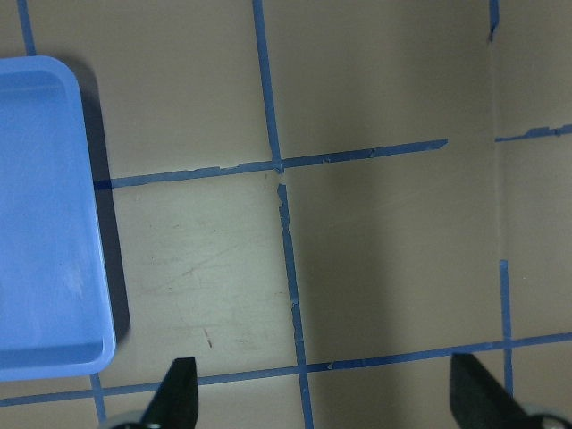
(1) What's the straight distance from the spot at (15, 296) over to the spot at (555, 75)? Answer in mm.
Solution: 636 millimeters
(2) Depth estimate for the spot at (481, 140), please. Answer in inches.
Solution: 18 inches
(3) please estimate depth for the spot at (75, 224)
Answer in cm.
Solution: 45 centimeters
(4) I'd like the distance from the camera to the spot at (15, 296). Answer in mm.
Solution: 458 millimeters
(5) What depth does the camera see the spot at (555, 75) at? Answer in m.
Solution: 0.44 meters
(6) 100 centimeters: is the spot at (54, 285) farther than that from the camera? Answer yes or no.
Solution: no
